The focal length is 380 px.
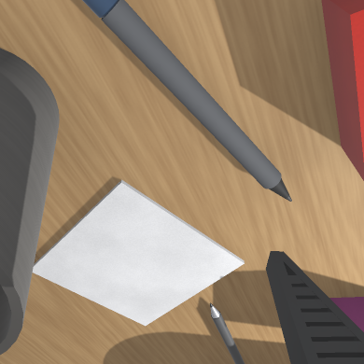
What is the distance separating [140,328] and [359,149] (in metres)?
0.203

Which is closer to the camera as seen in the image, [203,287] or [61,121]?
[61,121]

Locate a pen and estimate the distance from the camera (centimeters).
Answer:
(176, 76), 14.8 centimeters

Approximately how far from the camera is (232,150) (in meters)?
0.171

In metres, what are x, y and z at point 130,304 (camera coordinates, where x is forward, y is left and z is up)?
(0.257, 0.036, -0.085)

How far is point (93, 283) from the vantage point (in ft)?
0.790

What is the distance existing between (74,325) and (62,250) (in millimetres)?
86

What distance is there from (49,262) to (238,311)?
0.136 m

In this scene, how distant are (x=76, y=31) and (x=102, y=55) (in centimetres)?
1.3

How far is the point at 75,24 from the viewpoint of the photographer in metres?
0.145

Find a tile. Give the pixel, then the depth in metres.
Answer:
(135, 257), 0.226 metres

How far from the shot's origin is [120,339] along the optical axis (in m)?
0.289

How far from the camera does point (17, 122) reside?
11.9 cm

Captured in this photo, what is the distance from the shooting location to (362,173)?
161 mm

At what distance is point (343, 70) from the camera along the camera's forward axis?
144mm

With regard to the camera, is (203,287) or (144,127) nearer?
(144,127)

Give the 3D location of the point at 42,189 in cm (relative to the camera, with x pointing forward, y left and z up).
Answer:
(12.3, 4.7, -0.3)

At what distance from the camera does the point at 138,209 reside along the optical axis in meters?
0.202
